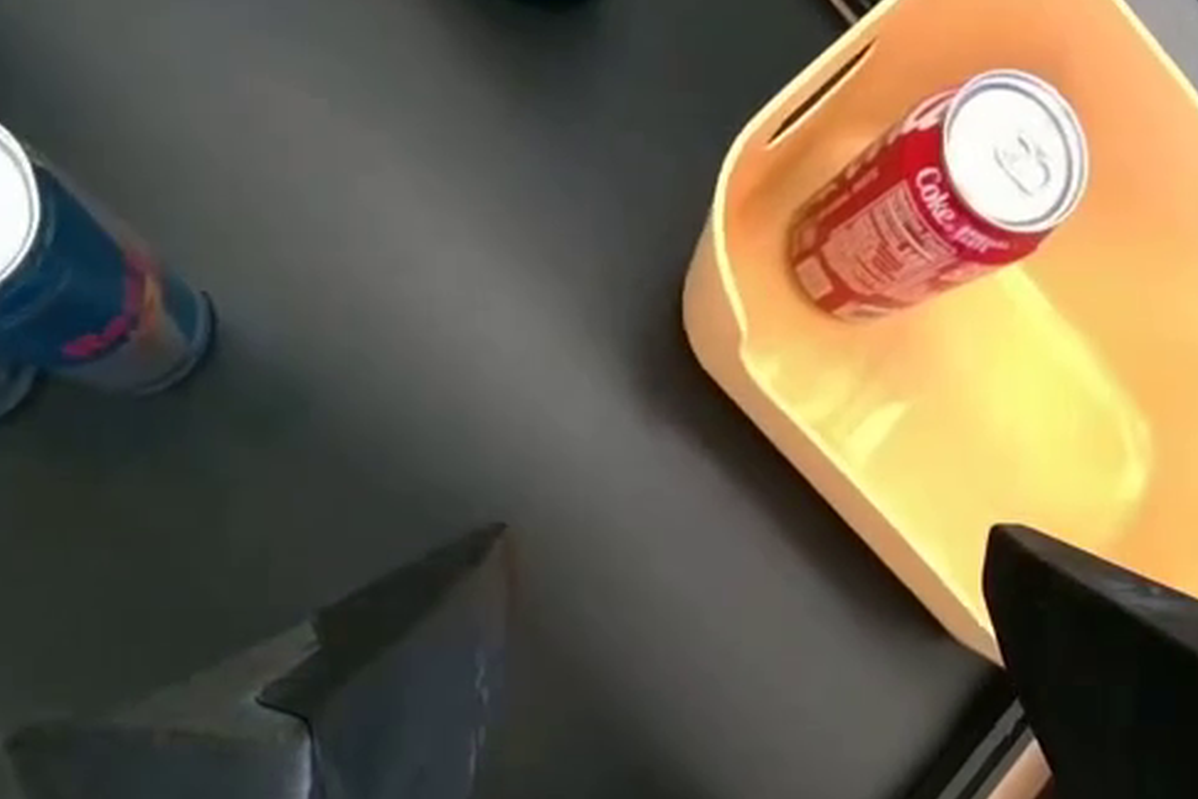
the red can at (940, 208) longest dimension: 121 mm
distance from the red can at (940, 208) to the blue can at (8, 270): 254 mm
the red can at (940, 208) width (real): 58 mm
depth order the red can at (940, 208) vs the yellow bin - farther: the yellow bin
